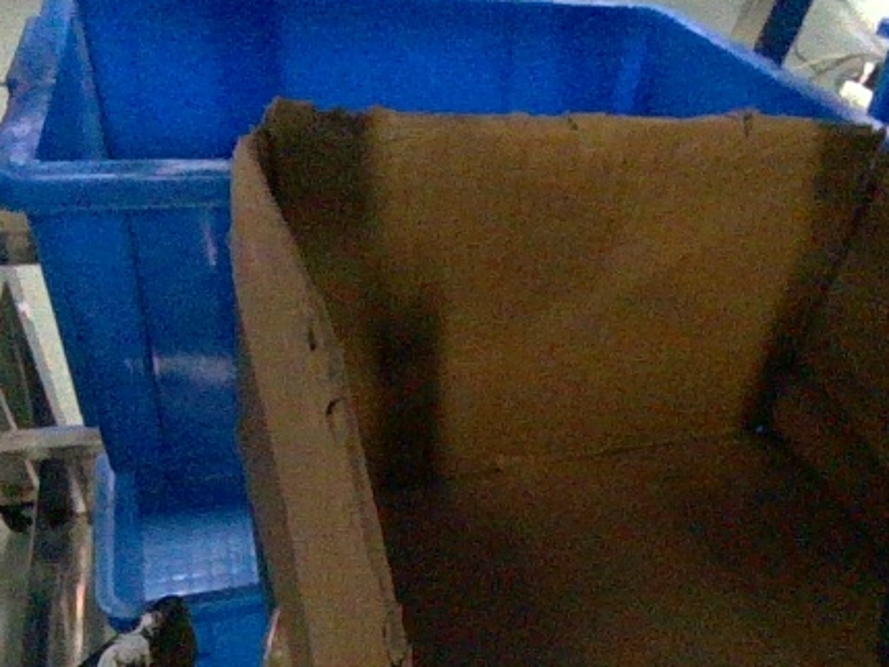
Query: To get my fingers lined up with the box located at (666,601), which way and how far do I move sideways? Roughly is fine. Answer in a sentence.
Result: The side offset from the fingertips to the box located at (666,601) works out to 0.09 m to the right.
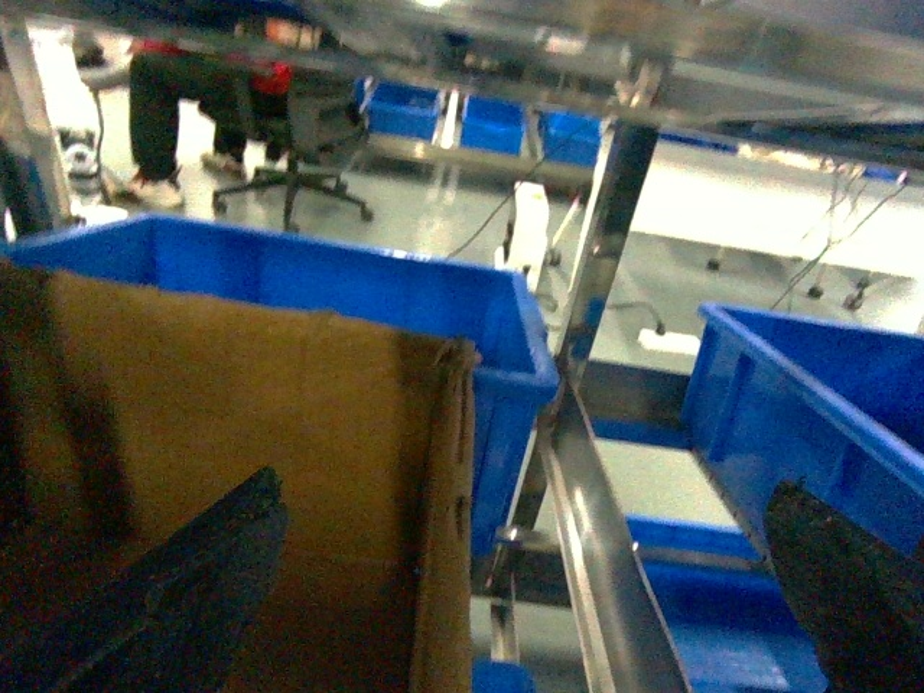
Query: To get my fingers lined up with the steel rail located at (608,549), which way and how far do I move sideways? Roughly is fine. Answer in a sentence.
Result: The side offset from the fingertips to the steel rail located at (608,549) works out to 0.10 m to the right.
